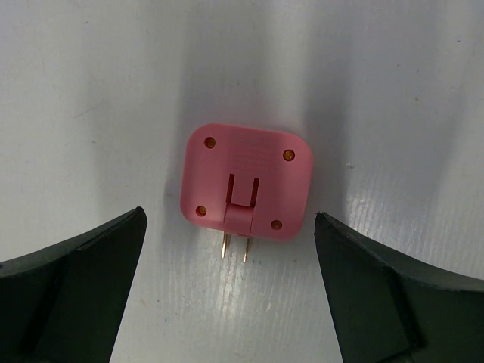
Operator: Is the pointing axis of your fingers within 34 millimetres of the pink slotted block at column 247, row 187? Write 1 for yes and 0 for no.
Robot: 1
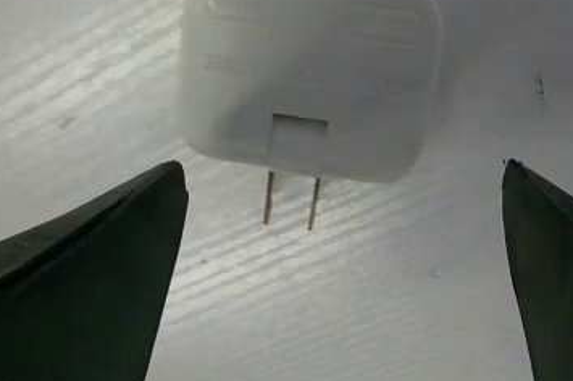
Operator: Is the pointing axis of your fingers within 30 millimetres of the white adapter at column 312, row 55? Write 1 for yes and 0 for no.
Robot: 1
